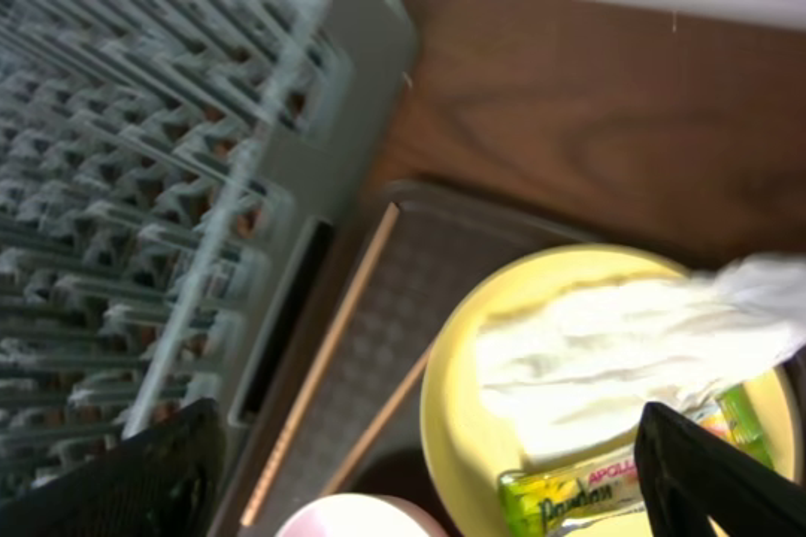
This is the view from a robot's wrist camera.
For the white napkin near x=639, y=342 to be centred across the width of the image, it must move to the left.
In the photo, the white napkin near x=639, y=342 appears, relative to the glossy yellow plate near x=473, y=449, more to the right.
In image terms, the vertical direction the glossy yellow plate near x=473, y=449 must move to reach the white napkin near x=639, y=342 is up.
